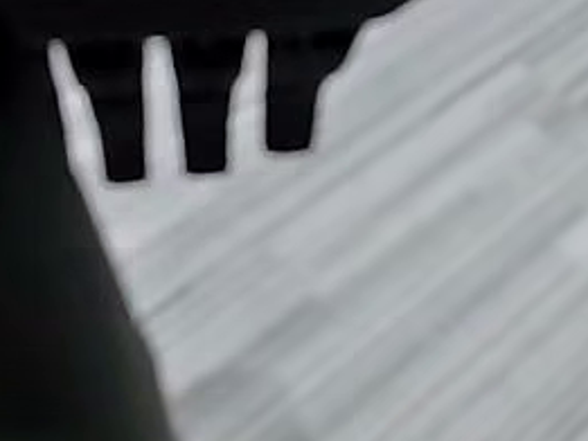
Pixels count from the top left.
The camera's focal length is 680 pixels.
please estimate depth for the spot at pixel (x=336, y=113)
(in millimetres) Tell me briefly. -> Seen from the camera, the spot at pixel (x=336, y=113) lies at a depth of 766 mm.
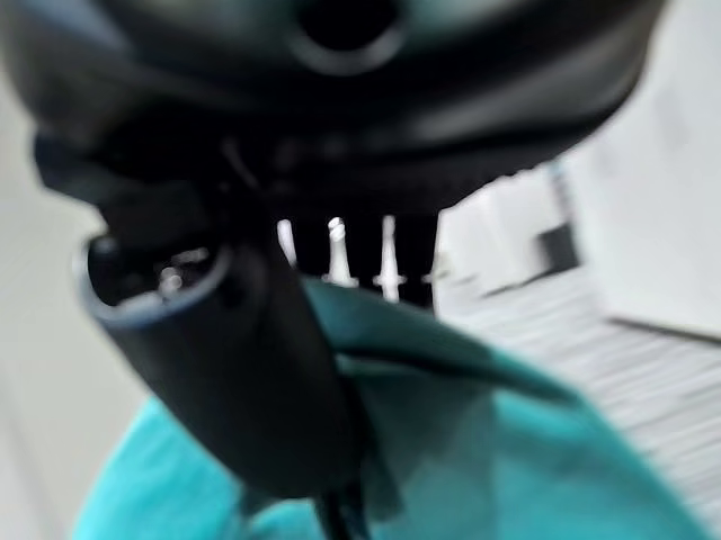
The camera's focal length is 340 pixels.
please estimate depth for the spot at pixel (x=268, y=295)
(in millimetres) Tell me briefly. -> Seen from the camera, the spot at pixel (x=268, y=295) lies at a depth of 73 mm.
